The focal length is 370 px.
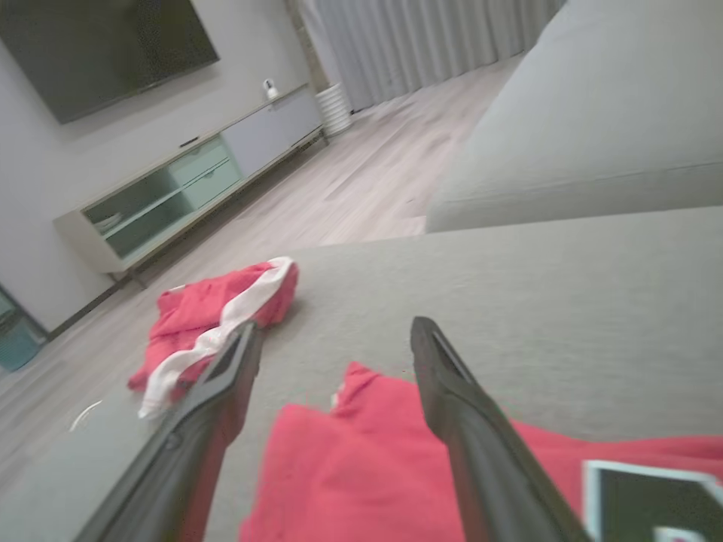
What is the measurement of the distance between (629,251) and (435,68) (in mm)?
3705

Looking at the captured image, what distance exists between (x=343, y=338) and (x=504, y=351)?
0.119 m

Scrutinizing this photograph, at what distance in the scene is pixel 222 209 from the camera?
2.748 meters

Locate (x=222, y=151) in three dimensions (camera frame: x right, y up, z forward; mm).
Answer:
(-888, 763, 2362)

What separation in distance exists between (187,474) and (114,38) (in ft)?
8.892

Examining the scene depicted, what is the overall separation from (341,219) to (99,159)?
147.2 cm

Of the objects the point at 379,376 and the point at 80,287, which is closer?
the point at 379,376

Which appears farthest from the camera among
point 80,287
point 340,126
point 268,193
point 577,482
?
point 340,126

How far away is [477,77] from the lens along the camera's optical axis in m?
3.076

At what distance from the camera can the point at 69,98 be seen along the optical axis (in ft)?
5.938

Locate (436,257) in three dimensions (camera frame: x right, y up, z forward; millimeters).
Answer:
(68, 12, 349)

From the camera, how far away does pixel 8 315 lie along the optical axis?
1645 mm

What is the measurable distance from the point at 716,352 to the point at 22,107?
8.275 feet

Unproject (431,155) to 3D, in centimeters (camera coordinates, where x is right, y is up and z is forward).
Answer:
(33.2, 55.5, 186.8)

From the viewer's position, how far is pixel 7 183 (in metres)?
1.636

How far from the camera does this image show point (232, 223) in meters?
2.324

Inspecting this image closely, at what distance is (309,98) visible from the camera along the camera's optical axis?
3036mm

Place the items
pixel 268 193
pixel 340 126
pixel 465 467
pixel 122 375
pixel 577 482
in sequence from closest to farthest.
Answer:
pixel 465 467, pixel 577 482, pixel 122 375, pixel 268 193, pixel 340 126

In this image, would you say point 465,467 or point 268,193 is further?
point 268,193

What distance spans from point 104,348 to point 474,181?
5.371 feet

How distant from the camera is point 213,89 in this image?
8.553 ft

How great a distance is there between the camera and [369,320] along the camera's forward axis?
29.6cm

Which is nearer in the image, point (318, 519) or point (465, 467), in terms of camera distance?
point (465, 467)
